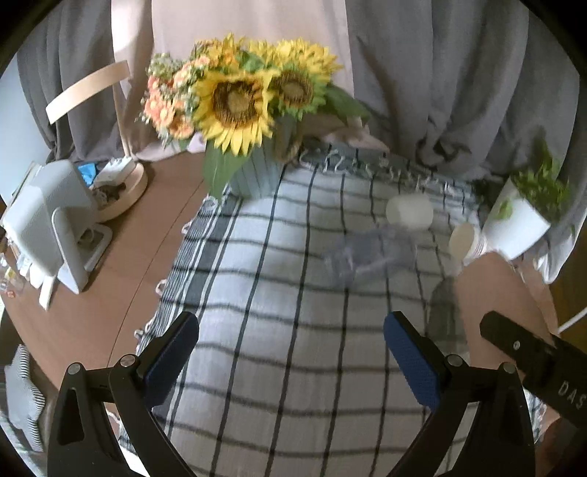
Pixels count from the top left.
lens-to-spot at pixel <246, 330> distance	25.6 cm
lens-to-spot at pixel <470, 145> distance	31.0 cm
the spot at pixel <139, 103> to the spot at pixel <436, 123> straight line	68.9 cm
the spot at pixel <273, 256> vs the cloth at <275, 311> closest	the cloth at <275, 311>
camera-to-spot at pixel <139, 103> distance	38.0 cm
dist the cloth at <275, 311> to the spot at pixel <208, 335>	8.9 cm
measured depth of the spot at pixel <362, 419>	19.4 cm
the spot at pixel <208, 335> range from camera	24.8 cm
